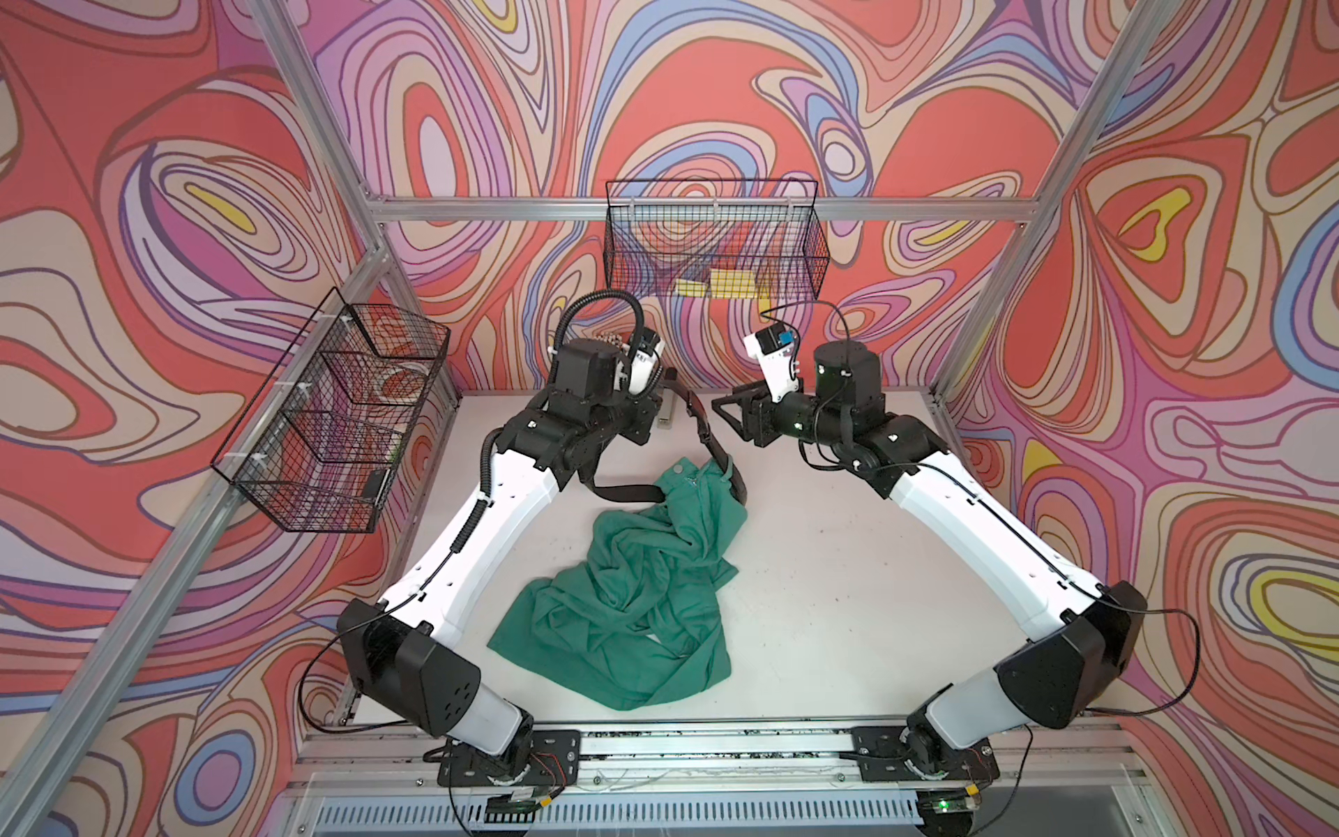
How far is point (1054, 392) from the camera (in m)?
0.895
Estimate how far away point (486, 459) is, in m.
0.498
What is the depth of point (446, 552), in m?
0.452
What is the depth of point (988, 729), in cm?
56.4
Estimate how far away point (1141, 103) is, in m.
0.741
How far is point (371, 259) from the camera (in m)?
0.932
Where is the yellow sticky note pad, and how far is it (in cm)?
(729, 287), 85.3 cm
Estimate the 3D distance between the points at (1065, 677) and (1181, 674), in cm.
45.7
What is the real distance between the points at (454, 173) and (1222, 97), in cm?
109.0
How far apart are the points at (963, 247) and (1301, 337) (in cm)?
53.8
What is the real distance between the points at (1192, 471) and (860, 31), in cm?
75.6
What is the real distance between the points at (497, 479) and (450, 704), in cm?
19.9
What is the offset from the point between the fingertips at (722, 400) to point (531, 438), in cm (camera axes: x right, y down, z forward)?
-21.5, 5.5, -21.1
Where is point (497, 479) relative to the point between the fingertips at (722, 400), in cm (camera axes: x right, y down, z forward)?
-24.0, 9.5, -23.9
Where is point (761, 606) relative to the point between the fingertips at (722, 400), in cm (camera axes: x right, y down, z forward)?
8.4, 34.8, 16.4
